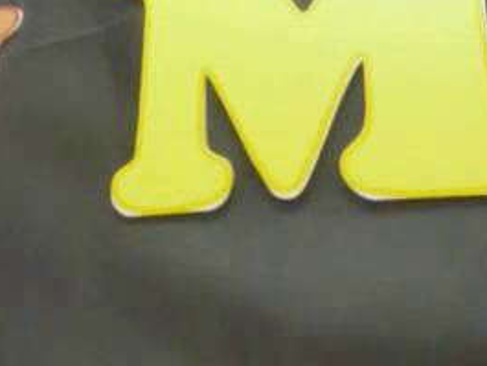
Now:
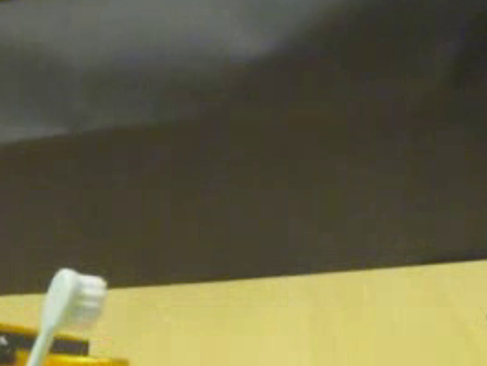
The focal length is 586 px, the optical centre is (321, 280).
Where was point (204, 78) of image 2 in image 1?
[457, 355]
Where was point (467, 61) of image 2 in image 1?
out of view
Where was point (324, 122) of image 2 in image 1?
out of view
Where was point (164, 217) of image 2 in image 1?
out of view
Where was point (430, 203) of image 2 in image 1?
out of view
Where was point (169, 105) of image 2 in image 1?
out of view
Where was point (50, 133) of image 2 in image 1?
out of view
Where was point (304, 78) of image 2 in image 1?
out of view
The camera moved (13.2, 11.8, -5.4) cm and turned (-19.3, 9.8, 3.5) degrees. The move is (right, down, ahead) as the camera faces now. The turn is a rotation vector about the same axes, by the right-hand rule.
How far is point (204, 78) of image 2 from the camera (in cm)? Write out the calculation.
Same point in image 1: (457, 355)
Lens distortion: too large to triangulate
Estimated depth ≈ 49.5 cm
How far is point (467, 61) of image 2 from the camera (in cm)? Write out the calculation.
Same point in image 1: out of view, so can't triangulate
Estimated depth ≈ 49.2 cm
